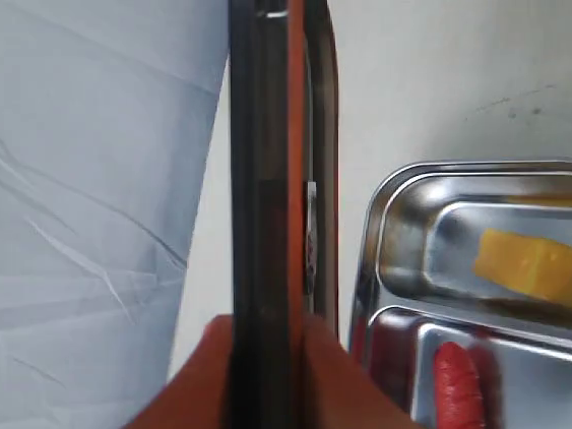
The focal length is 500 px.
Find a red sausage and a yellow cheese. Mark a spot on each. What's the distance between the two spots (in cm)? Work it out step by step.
Red sausage: pixel (459, 402), depth ≈ 30.7 cm
Yellow cheese: pixel (541, 268), depth ≈ 27.1 cm
Gap in the image plane ≈ 8.9 cm
Depth gap = 30.7 - 27.1 = 3.6 cm
Distance = √(gap in the image plane² + depth gap²) = √(8.9² + 3.6²) = 9.6 cm
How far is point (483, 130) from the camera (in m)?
0.354
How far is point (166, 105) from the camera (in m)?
0.572
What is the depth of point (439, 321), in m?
0.345
